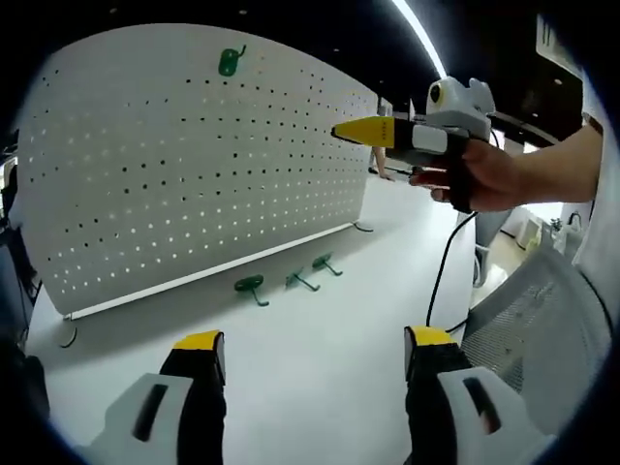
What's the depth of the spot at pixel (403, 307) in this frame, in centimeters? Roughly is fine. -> around 28cm
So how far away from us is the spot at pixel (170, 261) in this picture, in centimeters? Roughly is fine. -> around 24cm
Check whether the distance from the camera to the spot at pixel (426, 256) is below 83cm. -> yes
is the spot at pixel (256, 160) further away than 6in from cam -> yes
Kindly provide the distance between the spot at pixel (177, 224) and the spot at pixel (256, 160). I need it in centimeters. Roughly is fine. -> around 15cm
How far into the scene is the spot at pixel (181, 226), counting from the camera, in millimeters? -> around 237mm
